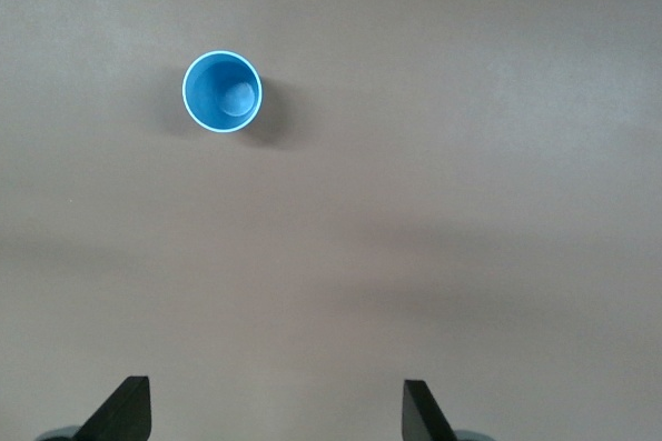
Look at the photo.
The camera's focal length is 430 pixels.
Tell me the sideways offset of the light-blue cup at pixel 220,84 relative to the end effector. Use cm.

Something like 9.2cm to the left.

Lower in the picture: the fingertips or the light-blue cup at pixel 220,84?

In the picture, the fingertips appear lower than the light-blue cup at pixel 220,84.

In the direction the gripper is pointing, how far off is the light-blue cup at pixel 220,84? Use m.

0.379m in the pointing direction.

